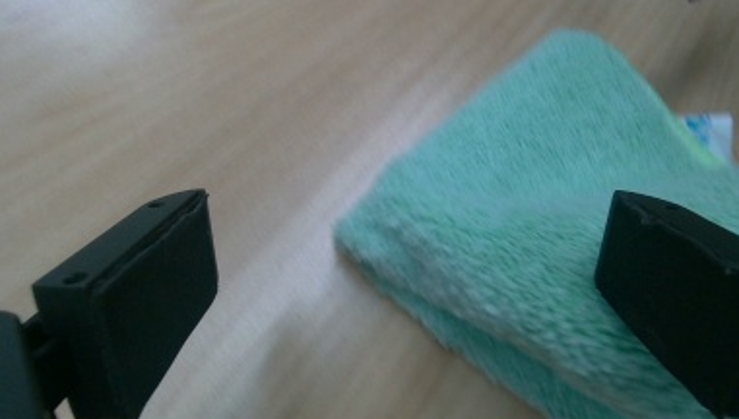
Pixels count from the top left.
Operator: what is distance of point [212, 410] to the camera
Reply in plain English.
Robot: I'd estimate 5.1 inches.
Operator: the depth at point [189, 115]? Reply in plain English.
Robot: Approximately 6.8 inches.
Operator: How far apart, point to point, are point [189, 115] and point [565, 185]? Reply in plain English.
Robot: About 5.7 inches.
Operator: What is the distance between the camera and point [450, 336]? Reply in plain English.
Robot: It's about 5.4 inches away.
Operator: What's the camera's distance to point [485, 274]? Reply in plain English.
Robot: It's roughly 3.8 inches from the lens.
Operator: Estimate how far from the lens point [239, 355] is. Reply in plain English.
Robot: I'd say 5.4 inches.
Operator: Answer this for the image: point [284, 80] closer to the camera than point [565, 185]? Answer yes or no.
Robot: No
